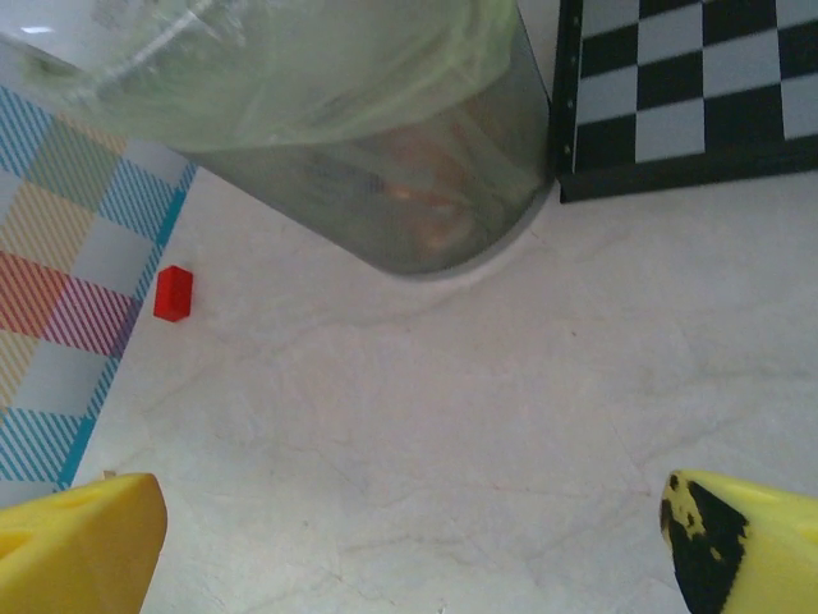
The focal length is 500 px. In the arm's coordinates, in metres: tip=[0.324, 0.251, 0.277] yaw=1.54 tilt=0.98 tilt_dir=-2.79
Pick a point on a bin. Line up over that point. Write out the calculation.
Bin: pixel (385, 192)
Where the gripper would land: (623, 522)
Error right in the picture ≈ -0.086 m
Error up in the picture ≈ 0.186 m
Picture right, in the arm's axes = (cos(yaw), sin(yaw)) = (cos(1.54), sin(1.54)) = (0.031, 1.000)
Picture up, in the arm's axes = (-sin(yaw), cos(yaw)) = (-1.000, 0.031)
Move = error right × picture right + error up × picture up = -0.086 × (0.031, 1.000) + 0.186 × (-1.000, 0.031) = (-0.189, -0.080) m
New position = tip + move = (0.324, 0.251) + (-0.189, -0.080) = (0.135, 0.171) m
Distance to move = √((-0.189)² + (-0.080)²) = 0.205 m
Already lined up (within 0.02 m)? 0.205 ≥ 0.02, so no
